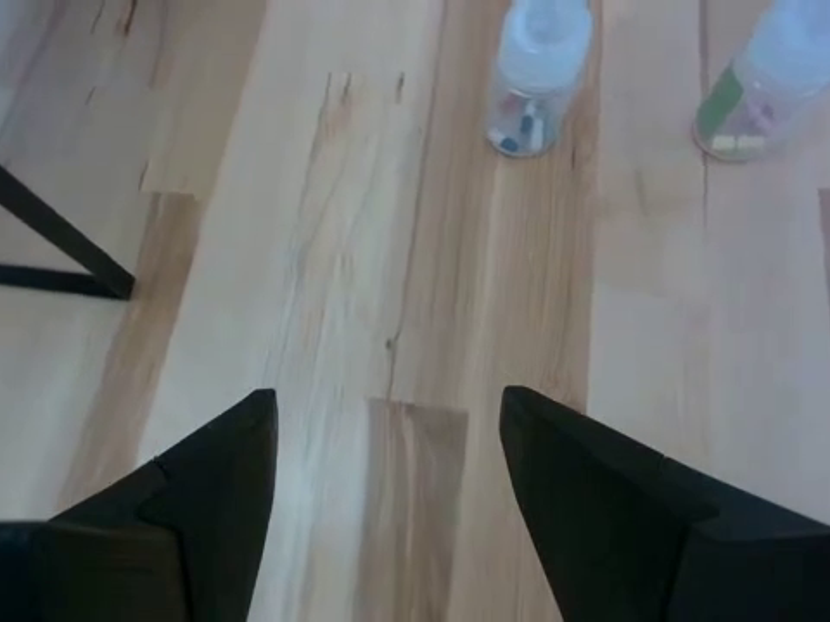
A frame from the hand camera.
If I drag the bottle at (x=810, y=40) straight away from the white cap at (x=549, y=25), which way does it move in the image, right or left?
[1] right [2] left

1

If this image were projected onto a see-through screen, is the white cap at (x=549, y=25) on the left or right for viewers behind the screen?
[1] right [2] left

2

Suppose the bottle at (x=810, y=40) was the goal and the gripper had been traveling to the left as the camera sees it. Has it overshot or stopped short?
[1] overshot [2] stopped short

1

